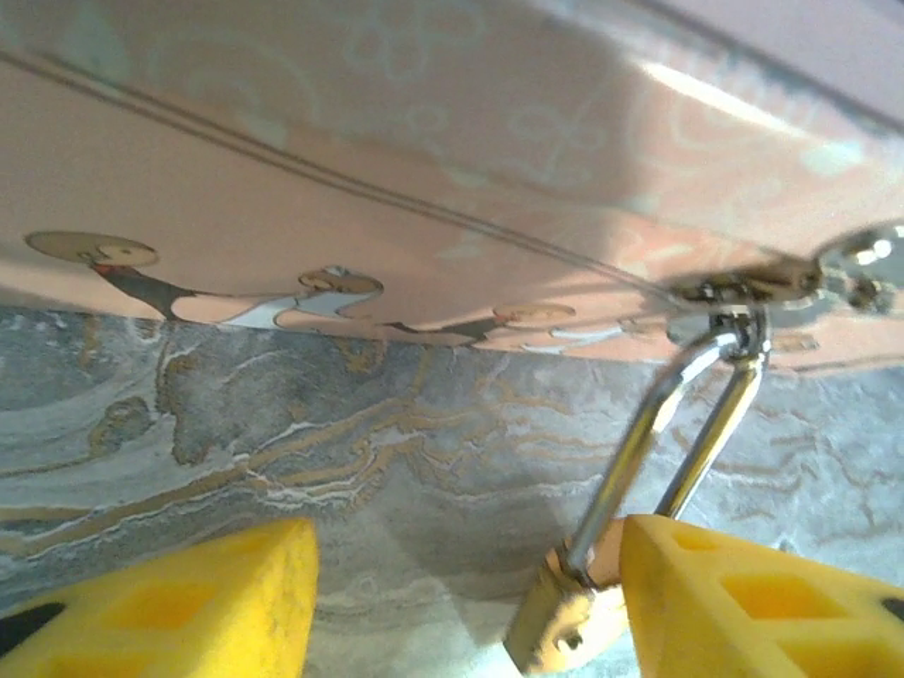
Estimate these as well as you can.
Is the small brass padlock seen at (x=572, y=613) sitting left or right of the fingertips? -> right
